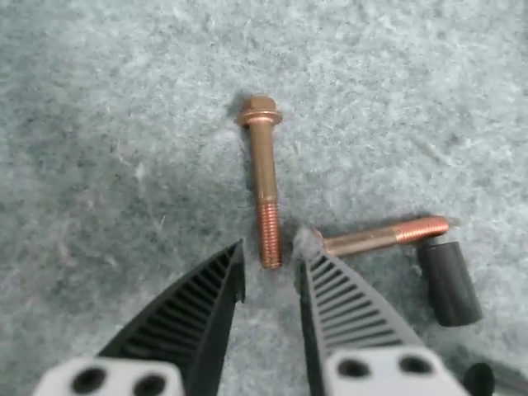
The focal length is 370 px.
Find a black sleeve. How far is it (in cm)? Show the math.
Position in the image: (450, 283)
Edges: (428, 288), (468, 275)
Apparent span = sqrt((468 - 428)^2 + (288 - 275)^2) = 42 px
Physical span ≈ 1.8 cm
Distance = focal length * physical span / apparent span = 370 * 1.8 / 42 = 15.9 cm
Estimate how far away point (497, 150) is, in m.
0.193
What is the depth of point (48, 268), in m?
0.146
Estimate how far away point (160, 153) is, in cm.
16.4
